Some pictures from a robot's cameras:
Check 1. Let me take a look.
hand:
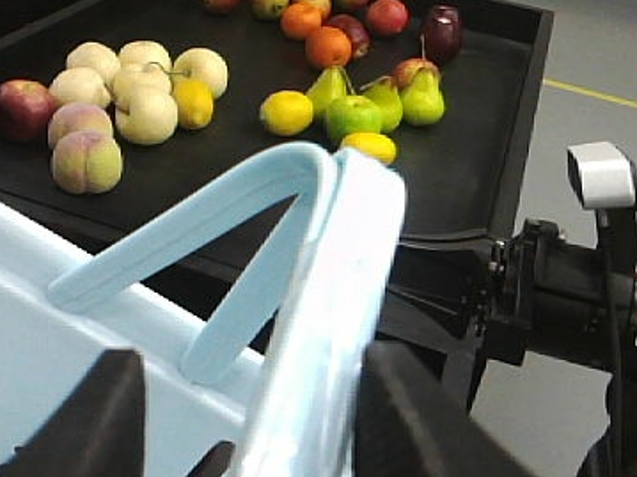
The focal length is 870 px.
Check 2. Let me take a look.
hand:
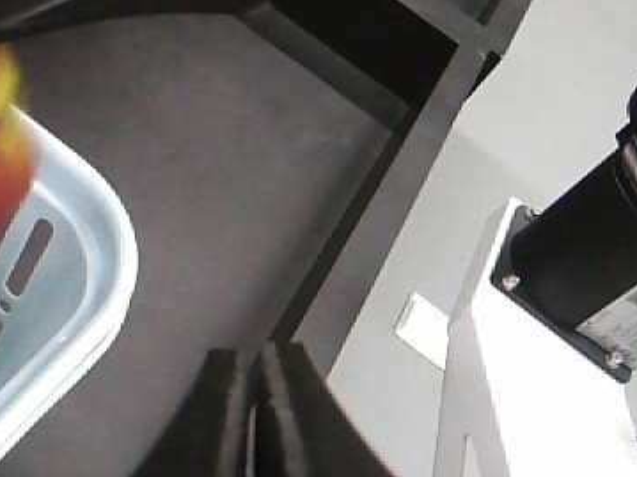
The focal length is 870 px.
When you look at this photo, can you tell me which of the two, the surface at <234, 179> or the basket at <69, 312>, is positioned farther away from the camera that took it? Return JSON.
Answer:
{"value": "surface at <234, 179>"}
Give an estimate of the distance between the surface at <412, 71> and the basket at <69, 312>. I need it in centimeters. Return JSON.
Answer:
{"value_cm": 46}
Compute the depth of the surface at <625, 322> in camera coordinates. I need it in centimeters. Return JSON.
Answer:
{"value_cm": 48}
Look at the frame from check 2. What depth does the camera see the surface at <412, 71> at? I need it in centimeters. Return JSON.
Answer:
{"value_cm": 69}
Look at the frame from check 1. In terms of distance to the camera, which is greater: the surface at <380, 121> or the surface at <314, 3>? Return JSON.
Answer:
{"value": "surface at <314, 3>"}
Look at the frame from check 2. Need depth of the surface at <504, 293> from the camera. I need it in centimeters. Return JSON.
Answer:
{"value_cm": 49}
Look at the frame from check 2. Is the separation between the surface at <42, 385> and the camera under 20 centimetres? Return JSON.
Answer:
{"value": false}
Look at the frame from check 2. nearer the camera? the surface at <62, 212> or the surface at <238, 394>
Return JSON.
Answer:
{"value": "surface at <238, 394>"}
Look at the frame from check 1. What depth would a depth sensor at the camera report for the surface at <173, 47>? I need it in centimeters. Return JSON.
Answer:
{"value_cm": 142}
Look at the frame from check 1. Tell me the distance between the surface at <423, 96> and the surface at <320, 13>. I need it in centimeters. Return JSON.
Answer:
{"value_cm": 35}
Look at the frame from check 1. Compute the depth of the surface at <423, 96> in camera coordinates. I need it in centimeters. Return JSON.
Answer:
{"value_cm": 130}
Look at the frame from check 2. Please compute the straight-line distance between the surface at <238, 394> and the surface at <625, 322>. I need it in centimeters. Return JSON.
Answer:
{"value_cm": 41}
